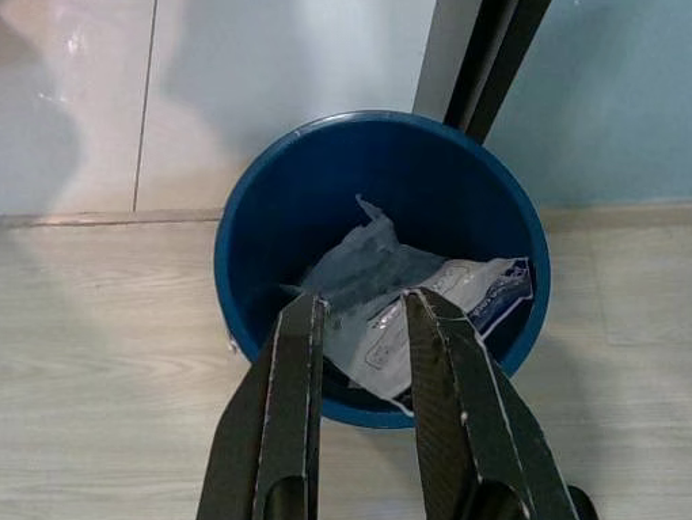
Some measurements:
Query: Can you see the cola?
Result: no
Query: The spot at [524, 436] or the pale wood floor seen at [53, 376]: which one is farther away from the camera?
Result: pale wood floor seen at [53, 376]
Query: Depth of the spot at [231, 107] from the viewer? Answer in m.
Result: 0.890
